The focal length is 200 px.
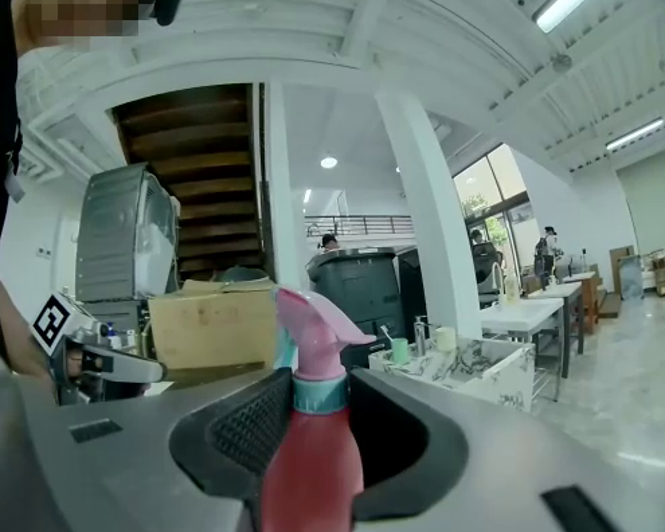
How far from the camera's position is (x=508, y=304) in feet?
4.236

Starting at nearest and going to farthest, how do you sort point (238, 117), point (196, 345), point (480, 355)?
1. point (196, 345)
2. point (480, 355)
3. point (238, 117)

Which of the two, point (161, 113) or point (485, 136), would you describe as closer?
point (161, 113)

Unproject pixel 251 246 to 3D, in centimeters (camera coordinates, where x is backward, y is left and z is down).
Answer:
(-243.7, 101.2, -24.6)

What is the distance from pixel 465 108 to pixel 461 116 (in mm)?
119

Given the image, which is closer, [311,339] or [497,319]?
[311,339]

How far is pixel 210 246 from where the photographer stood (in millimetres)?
2277

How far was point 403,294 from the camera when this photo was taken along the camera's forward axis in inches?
56.80

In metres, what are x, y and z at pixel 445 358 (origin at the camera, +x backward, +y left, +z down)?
(-0.799, -0.503, 0.405)

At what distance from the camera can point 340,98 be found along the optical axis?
2.495m

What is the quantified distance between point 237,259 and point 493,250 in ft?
11.654

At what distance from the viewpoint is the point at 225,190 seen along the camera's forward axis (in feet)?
5.978

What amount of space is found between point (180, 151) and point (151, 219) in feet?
3.147

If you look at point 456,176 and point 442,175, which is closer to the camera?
point 442,175

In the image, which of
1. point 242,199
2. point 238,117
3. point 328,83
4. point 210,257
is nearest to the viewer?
point 328,83

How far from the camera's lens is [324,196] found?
5.175 meters

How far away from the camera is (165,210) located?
3.784 feet

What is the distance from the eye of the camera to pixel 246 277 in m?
1.546

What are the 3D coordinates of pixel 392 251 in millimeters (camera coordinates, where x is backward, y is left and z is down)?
(-1270, -385, -89)

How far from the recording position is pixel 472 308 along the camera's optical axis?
1012 millimetres

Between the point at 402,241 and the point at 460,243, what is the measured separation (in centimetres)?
469.1

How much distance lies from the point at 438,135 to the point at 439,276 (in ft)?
15.067

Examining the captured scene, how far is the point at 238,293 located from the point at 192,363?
33.7 centimetres
